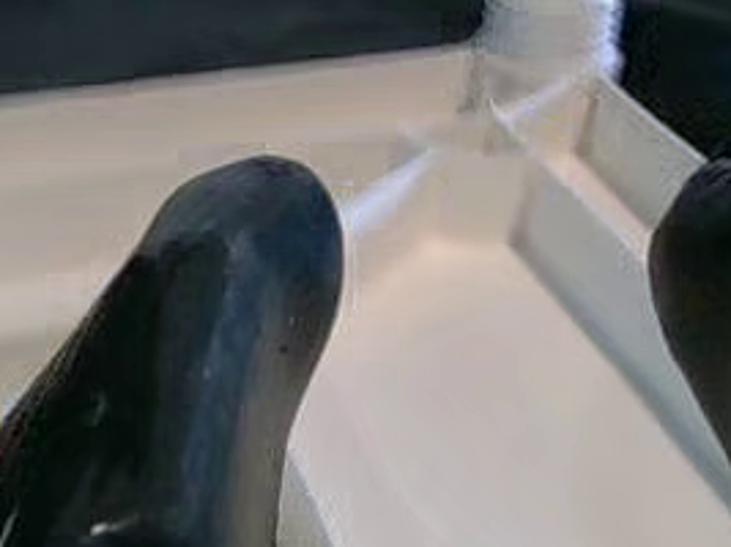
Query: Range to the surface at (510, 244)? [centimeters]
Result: 33.3cm
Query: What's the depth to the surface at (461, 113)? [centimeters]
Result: 37.2cm
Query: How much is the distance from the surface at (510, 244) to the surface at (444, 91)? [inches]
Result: 2.6in
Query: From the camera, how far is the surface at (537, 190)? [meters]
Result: 0.336m
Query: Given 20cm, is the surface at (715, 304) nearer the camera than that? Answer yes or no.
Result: yes
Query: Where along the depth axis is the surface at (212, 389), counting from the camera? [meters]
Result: 0.069m
